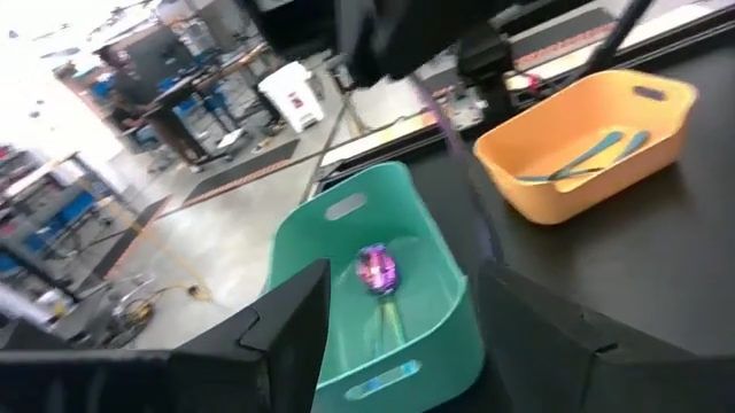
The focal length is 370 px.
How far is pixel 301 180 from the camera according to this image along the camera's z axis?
308.6cm

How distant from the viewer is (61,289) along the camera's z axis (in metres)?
2.876

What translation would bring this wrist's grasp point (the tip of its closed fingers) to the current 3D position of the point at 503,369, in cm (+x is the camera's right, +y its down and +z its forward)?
(2.1, 1.9, -2.2)

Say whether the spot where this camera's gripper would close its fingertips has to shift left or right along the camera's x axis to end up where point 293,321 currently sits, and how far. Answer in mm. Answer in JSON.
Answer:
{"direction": "left", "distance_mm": 24}

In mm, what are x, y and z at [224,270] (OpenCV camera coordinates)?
(-1020, 422, 2587)

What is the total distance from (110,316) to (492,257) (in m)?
3.135

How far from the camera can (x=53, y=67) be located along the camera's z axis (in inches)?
169.04

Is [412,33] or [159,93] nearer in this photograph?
[412,33]

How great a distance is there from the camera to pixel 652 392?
0.048 metres

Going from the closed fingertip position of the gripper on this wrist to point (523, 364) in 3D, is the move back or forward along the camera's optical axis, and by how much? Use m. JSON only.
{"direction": "back", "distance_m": 0.030}

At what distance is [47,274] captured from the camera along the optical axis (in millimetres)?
2821

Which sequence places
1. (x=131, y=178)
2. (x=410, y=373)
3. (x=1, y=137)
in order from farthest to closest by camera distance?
(x=131, y=178), (x=1, y=137), (x=410, y=373)

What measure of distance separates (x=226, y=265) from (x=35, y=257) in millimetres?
1557

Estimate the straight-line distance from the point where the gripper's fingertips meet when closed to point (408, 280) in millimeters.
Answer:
361

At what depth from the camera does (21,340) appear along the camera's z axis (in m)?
1.950

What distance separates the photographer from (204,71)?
4275 millimetres

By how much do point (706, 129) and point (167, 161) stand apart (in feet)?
18.635

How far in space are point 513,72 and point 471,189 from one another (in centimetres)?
25.0

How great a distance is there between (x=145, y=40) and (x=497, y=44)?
173.13 inches

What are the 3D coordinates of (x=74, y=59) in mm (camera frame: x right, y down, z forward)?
(-3523, -1790, 4368)

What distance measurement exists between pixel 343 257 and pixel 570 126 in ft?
1.165

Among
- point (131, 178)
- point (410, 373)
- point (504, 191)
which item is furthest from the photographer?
point (131, 178)

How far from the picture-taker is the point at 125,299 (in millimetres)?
2825

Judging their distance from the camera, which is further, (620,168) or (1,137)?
(1,137)

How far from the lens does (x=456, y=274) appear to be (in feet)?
1.041

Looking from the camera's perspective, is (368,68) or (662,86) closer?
(368,68)

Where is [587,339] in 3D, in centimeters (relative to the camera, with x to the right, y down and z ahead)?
(3.6, 2.2, 6.2)
